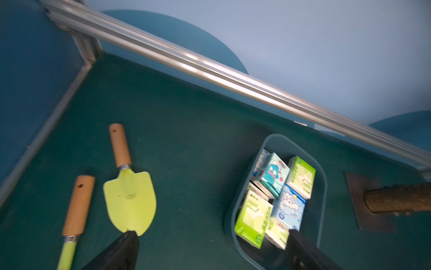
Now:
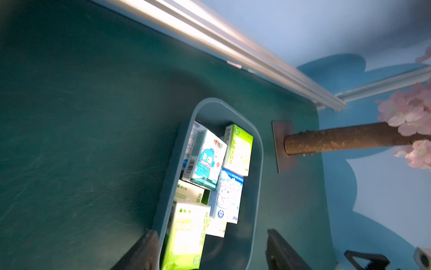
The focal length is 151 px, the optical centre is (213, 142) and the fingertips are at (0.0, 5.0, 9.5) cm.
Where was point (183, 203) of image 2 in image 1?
[253, 192]
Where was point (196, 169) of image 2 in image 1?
[264, 174]
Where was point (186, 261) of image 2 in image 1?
[251, 234]
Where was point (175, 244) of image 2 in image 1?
[245, 215]
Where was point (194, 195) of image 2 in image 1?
[261, 194]
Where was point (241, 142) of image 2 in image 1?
[303, 169]
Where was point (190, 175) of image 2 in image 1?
[259, 178]
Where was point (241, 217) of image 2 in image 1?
[303, 235]
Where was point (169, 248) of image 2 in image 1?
[241, 216]
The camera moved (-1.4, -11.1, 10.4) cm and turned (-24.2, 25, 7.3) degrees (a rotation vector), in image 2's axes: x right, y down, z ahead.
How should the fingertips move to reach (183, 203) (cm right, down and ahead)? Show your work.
Match in image 1: (253, 192)
Lens distortion: small
Without the rotation = (253, 192) rotated by (24.2, -25, -7.3) degrees = (186, 124)
Disparity in y = 124 − 203 = -79 px
Pixels from centre = 124 − 142 = -18 px
Depth = (focal length × move down − pixels from centre × move ahead) / disparity = (151 × (-11.1) − (-18) × 10.4) / (-79) = (-1676.1 − (-187.2)) / (-79) = -1488.9 / (-79) = 18.8 cm
Right of the camera ≈ -3.8 cm
Down from the camera ≈ 7.1 cm
Offset = (right, down, depth) − fingertips = (-3.8, 7.1, 18.8) − (0.0, 5.0, 9.5) = (-3.8, 2.1, 9.3) cm
If I closed now, would that point be between the fingertips? no
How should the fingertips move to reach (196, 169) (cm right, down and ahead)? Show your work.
Match in image 1: (264, 174)
Lens distortion: small
Without the rotation = (264, 174) rotated by (24.2, -25, -7.3) degrees = (195, 106)
Disparity in y = 106 − 169 = -63 px
Pixels from centre = 106 − 142 = -36 px
Depth = (focal length × move down − pixels from centre × move ahead) / disparity = (151 × (-11.1) − (-36) × 10.4) / (-63) = (-1676.1 − (-374.4)) / (-63) = -1301.7 / (-63) = 20.7 cm
Right of the camera ≈ -2.3 cm
Down from the camera ≈ 3.4 cm
Offset = (right, down, depth) − fingertips = (-2.3, 3.4, 20.7) − (0.0, 5.0, 9.5) = (-2.3, -1.6, 11.2) cm
If I closed now, would that point be between the fingertips? no
